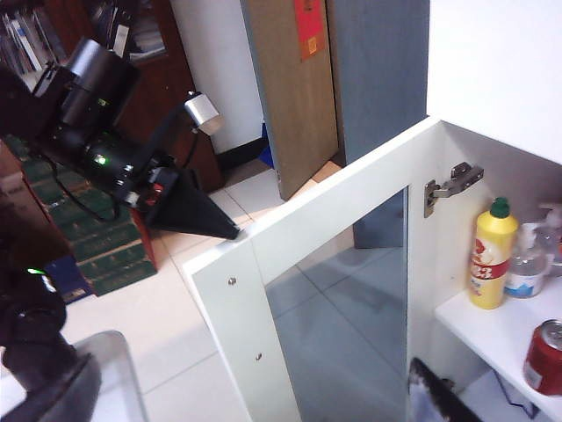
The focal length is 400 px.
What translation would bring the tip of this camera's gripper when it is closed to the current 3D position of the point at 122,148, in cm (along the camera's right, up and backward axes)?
(-14.2, 9.4, -27.4)

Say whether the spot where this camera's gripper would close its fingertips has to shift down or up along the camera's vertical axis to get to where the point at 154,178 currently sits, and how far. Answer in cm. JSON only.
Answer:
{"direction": "up", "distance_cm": 6.5}

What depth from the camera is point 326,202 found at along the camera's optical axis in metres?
0.473

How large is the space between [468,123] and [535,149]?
0.087 metres

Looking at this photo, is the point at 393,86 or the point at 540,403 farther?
the point at 393,86

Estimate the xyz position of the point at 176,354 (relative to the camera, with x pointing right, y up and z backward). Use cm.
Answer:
(-36.7, -48.8, -135.1)

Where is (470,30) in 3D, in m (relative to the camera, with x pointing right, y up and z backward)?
(0.200, 0.195, -0.436)

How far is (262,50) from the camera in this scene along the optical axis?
1578mm

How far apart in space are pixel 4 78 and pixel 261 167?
202.2 centimetres

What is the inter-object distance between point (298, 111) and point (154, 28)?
70.3 cm

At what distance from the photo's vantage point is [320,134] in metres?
2.098

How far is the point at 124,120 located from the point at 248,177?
0.743 m

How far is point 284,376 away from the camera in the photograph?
574 mm

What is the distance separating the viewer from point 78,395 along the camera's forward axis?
0.265 ft

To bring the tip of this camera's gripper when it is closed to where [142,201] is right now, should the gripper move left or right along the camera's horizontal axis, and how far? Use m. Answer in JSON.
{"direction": "left", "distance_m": 0.119}

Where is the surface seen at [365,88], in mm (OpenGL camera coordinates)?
(244, 371, -1225)

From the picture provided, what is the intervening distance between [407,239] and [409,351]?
29.8 centimetres

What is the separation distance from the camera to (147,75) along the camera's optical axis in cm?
174.0

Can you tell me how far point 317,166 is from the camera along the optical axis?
217.9 centimetres

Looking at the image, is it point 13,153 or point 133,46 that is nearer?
point 13,153

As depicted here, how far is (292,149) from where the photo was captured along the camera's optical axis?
6.384ft

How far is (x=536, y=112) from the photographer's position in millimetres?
409

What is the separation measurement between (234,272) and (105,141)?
0.181 meters

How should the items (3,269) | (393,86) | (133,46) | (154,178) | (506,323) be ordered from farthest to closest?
(133,46), (393,86), (506,323), (3,269), (154,178)

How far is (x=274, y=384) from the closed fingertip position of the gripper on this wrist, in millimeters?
515

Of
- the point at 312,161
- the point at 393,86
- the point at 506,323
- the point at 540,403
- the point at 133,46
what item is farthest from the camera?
the point at 312,161

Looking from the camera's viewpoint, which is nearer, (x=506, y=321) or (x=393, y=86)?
(x=506, y=321)
